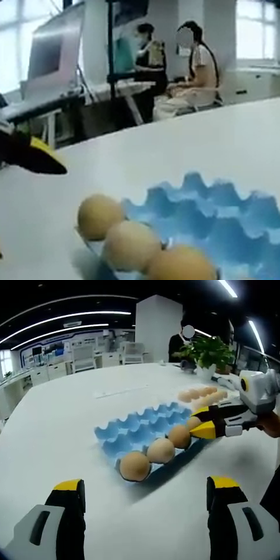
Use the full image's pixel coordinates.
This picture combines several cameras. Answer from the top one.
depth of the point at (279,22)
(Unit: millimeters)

approx. 5113mm

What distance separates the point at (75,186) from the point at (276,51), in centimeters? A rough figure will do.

approx. 615cm

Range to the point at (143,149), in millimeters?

approx. 505mm

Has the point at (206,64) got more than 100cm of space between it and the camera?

yes

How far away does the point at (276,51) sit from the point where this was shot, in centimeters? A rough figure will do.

approx. 528cm

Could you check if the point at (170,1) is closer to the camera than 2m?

no

